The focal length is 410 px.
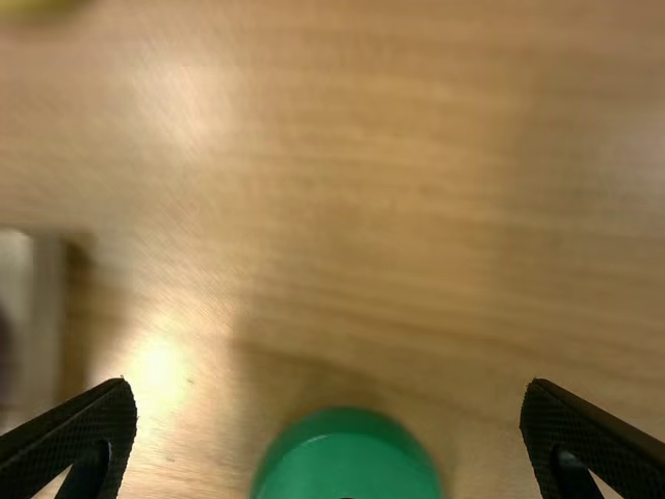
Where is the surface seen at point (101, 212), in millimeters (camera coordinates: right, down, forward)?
(-77, -13, 137)

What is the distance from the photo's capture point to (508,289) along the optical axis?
0.13m

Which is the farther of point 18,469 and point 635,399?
point 635,399

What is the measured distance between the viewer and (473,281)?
134 mm

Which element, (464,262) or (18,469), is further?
(464,262)

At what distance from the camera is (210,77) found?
13.7 centimetres

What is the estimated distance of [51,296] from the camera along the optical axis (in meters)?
0.12

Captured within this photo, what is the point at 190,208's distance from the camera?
13.6 cm

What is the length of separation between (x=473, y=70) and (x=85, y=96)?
0.436 feet

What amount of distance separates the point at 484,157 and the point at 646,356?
0.09 meters

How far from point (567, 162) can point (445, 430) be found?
0.324 ft

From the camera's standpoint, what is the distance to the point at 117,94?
0.451 ft

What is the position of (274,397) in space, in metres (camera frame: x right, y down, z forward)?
(-0.017, 0.049, 0.134)

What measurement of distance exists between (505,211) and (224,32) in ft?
0.37

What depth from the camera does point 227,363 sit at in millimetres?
135

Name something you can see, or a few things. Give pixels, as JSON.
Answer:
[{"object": "dark green ring", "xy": [347, 463]}]

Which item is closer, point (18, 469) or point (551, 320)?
point (18, 469)

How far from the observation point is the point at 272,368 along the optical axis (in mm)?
135
